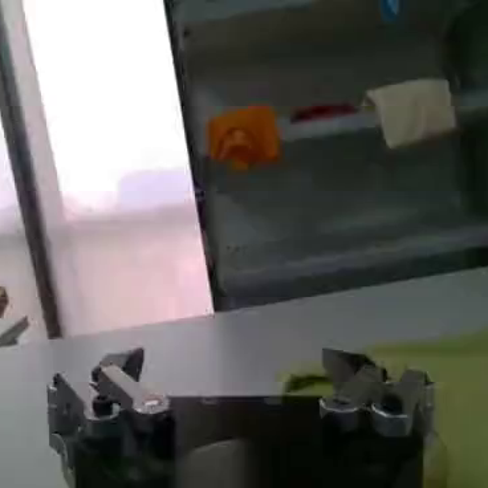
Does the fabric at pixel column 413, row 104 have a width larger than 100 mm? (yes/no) yes
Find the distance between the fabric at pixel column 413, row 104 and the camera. 1127 mm
